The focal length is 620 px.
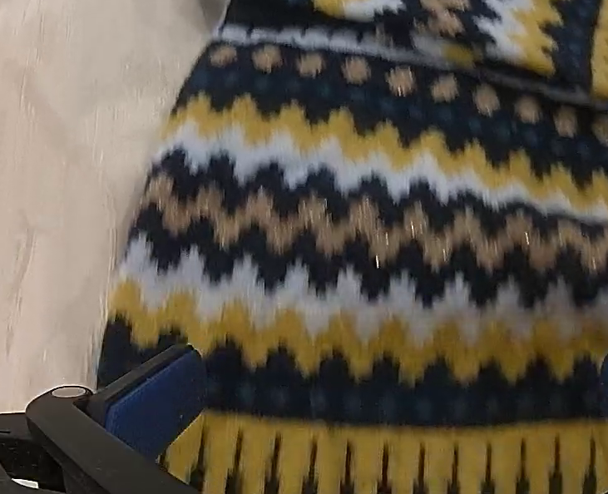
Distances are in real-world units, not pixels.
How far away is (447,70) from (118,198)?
13.3cm

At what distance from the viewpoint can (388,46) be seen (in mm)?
235

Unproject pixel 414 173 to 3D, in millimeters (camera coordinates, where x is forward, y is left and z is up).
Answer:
(207, -37, 25)

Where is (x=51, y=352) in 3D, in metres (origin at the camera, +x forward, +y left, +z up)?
(0.191, 0.084, -0.035)

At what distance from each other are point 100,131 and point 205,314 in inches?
3.36

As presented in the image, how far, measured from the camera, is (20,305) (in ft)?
0.65

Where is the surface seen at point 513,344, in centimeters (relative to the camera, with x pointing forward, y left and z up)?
(19.2, -6.8, -3.3)

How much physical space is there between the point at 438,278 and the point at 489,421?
0.163 feet

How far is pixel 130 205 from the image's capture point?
0.684 ft

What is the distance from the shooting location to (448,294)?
7.60 inches

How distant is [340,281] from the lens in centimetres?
19.5

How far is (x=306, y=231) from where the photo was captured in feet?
0.65

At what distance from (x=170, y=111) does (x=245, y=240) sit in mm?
66

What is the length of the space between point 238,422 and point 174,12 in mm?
167

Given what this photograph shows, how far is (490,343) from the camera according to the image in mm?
193

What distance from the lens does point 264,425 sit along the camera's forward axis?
0.605 feet

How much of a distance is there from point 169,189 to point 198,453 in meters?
0.08

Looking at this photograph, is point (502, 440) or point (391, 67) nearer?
point (502, 440)

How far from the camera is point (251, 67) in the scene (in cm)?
22.5
